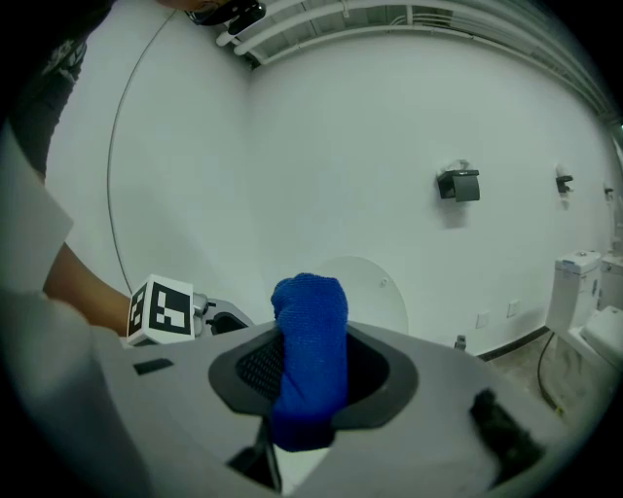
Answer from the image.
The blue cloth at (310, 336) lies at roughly 7.3cm from the camera.
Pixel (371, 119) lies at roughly 62.1cm from the camera.
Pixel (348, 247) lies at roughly 71.9cm from the camera.
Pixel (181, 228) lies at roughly 49.8cm from the camera.
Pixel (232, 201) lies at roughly 76.1cm from the camera.
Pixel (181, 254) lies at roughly 49.2cm from the camera.
